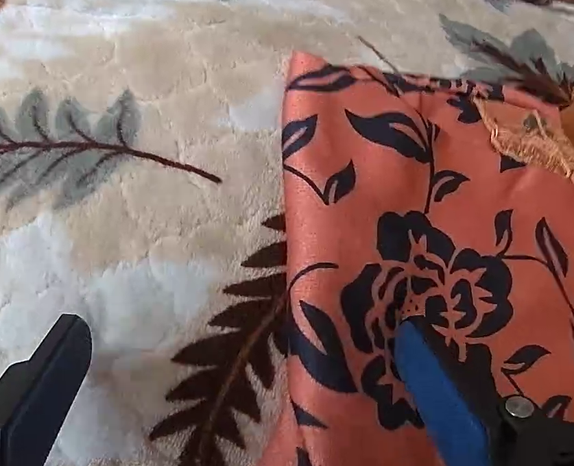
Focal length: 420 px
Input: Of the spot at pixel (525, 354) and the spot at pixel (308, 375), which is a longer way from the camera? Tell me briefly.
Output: Probably the spot at pixel (525, 354).
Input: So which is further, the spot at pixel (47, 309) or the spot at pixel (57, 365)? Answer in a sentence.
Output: The spot at pixel (47, 309) is the more distant one.
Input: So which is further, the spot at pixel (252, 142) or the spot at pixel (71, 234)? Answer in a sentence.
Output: It's the spot at pixel (252, 142).
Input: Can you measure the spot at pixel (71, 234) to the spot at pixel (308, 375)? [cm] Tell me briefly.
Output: roughly 9.2 cm
